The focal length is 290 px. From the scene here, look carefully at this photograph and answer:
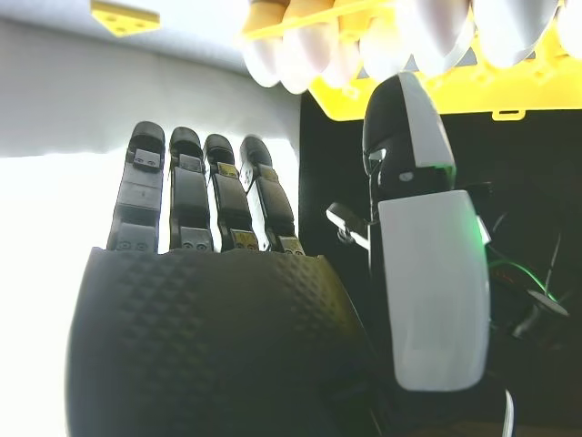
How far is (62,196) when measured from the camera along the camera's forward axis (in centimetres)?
30.9

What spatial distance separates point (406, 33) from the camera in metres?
0.17

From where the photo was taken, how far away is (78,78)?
1.011 ft

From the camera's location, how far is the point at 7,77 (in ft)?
0.87

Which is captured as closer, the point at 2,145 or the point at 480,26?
the point at 480,26

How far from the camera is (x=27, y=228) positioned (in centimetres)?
29.0

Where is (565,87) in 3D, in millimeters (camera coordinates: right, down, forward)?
(225, -115, 226)

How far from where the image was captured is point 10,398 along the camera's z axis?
285mm

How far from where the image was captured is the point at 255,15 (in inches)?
8.41

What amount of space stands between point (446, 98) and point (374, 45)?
10.8cm

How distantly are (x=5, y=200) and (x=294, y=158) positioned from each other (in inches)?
16.02

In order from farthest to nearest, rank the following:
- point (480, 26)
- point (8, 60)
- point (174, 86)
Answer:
1. point (174, 86)
2. point (8, 60)
3. point (480, 26)

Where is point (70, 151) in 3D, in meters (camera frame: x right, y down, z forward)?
(-0.249, -0.084, 0.311)

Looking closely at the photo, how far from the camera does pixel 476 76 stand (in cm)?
24.1

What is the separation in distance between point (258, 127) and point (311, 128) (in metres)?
0.14

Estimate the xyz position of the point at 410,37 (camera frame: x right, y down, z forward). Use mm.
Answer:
(71, -115, 170)

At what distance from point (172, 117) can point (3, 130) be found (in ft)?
0.58

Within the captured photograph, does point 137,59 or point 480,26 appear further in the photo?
point 137,59

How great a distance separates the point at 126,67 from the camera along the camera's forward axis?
0.34m

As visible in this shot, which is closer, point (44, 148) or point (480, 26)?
point (480, 26)

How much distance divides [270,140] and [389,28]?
1.040 ft

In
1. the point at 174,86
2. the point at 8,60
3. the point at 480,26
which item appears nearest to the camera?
the point at 480,26

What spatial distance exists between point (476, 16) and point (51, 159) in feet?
1.30
